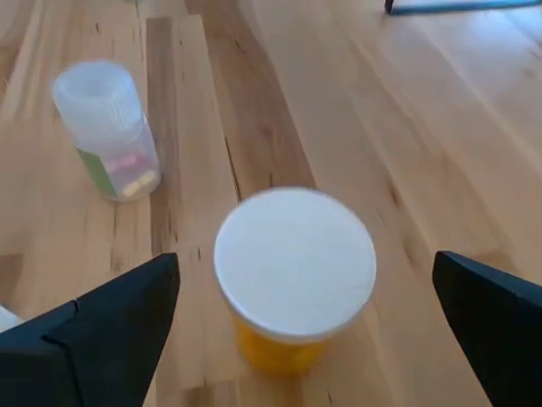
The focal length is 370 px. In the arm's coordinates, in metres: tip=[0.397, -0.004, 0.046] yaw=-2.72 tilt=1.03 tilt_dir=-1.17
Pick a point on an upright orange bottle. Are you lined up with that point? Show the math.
Upright orange bottle: pixel (294, 266)
Spot straight below the gripper: (311, 266)
Offset right in the image ≈ -0.007 m
Offset up in the image ≈ -0.005 m
Image right, in the arm's axes = (cos(yaw), sin(yaw)) = (cos(-2.72), sin(-2.72)) = (-0.912, -0.409)
Image up, in the arm's axes = (-sin(yaw), cos(yaw)) = (0.409, -0.912)
Move = offset right × image right + offset up × image up = -0.007 × (-0.912, -0.409) + (-0.005) × (0.409, -0.912) = (0.004, 0.007) m
Target = tip + move = (0.397, -0.004) + (0.004, 0.007) = (0.401, 0.003) m
Length of the move = √(0.004² + 0.007²) = 0.008 m
Lined up (within 0.02 m)? 0.008 < 0.02, so yes
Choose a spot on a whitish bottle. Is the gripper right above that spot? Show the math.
Whitish bottle: pixel (111, 129)
Spot straight below the gripper: (311, 266)
Offset right in the image ≈ -0.079 m
Offset up in the image ≈ 0.065 m
Image right, in the arm's axes = (cos(yaw), sin(yaw)) = (cos(-2.72), sin(-2.72)) = (-0.912, -0.409)
Image up, in the arm's axes = (-sin(yaw), cos(yaw)) = (0.409, -0.912)
Move = offset right × image right + offset up × image up = -0.079 × (-0.912, -0.409) + 0.065 × (0.409, -0.912) = (0.099, -0.027) m
Target = tip + move = (0.397, -0.004) + (0.099, -0.027) = (0.496, -0.031) m
Length of the move = √(0.099² + (-0.027)²) = 0.103 m
Lined up (within 0.02 m)? 0.103 ≥ 0.02, so no
